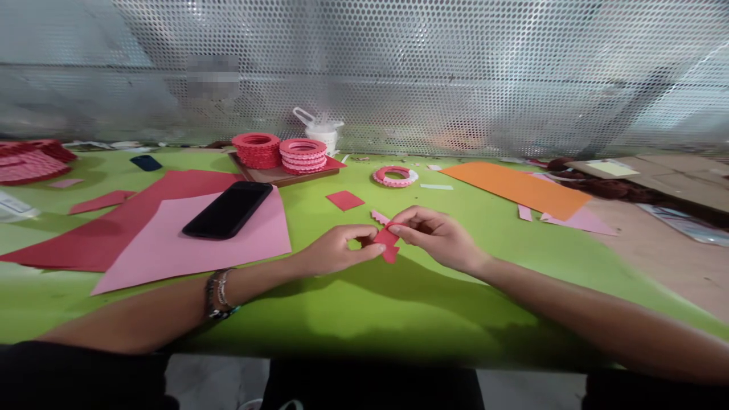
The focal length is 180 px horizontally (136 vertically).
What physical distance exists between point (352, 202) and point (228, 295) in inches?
10.49

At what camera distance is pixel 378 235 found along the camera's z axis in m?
0.206

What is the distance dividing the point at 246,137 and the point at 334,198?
336 millimetres

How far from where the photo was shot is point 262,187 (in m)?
0.376

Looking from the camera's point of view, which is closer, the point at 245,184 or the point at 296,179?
the point at 245,184

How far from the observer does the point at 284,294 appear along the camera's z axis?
208mm

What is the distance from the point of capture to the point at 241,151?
44.1 cm

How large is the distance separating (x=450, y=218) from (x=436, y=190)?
27.2 centimetres

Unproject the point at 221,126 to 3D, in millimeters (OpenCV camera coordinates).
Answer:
(-672, -507, 885)

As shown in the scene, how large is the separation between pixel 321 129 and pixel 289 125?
1.684 feet

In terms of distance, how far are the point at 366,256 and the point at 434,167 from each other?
0.504m

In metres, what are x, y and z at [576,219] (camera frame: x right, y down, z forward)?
(0.447, 0.041, 0.371)

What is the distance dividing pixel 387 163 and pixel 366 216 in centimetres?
33.1

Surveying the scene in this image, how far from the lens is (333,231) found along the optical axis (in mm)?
204

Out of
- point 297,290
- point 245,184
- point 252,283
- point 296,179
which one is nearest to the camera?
point 252,283

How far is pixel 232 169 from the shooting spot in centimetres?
48.0

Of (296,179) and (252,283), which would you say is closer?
(252,283)

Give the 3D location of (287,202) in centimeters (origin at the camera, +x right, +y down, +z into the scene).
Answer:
(-15.0, -0.3, 37.9)

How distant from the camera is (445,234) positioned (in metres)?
0.190

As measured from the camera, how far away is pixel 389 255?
0.689 feet

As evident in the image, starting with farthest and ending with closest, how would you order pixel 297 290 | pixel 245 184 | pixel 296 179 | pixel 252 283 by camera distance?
pixel 296 179
pixel 245 184
pixel 297 290
pixel 252 283

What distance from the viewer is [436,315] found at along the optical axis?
0.648 feet
